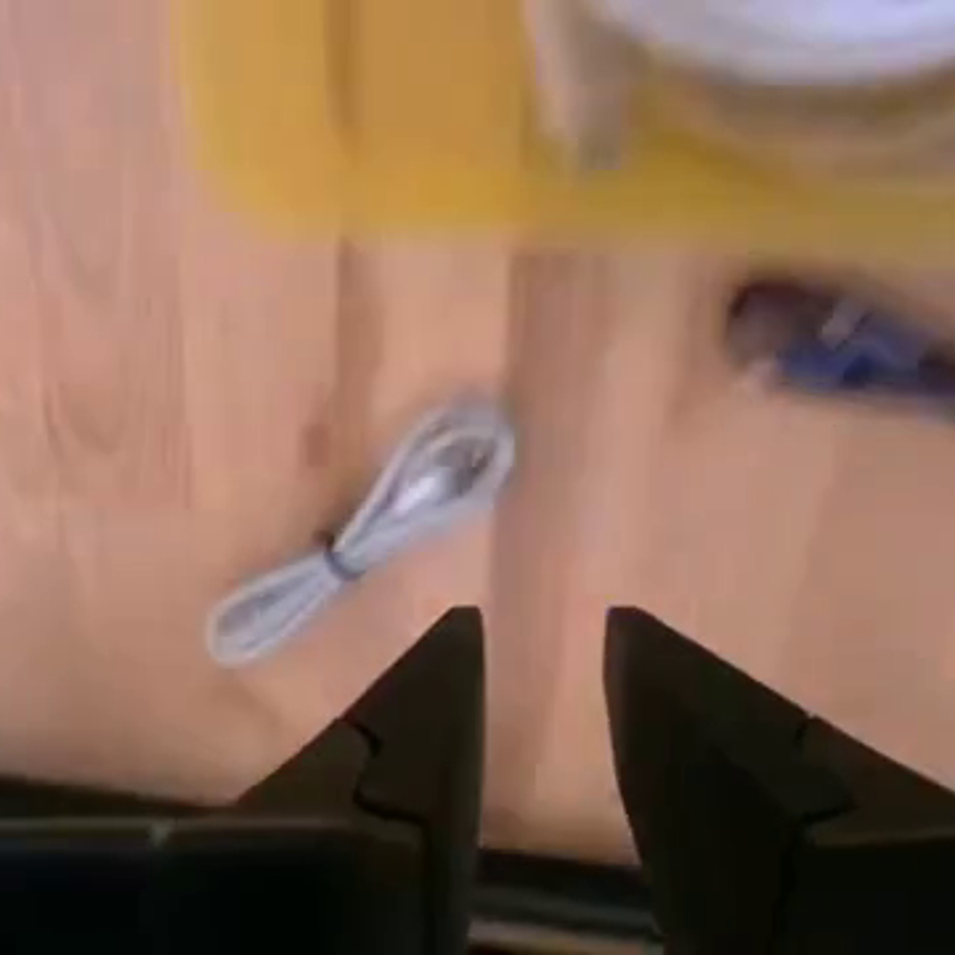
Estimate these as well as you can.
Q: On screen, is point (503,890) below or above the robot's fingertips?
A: Point (503,890) appears below the robot's fingertips in the image.
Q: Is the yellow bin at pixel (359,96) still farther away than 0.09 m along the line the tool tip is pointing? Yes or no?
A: Yes
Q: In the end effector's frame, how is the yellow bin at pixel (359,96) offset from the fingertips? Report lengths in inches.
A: Move the gripper 1.4 in to the left, 2.9 in up and 5.4 in forward.
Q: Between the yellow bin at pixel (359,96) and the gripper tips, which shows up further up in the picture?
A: In the picture, the yellow bin at pixel (359,96) appears further up.
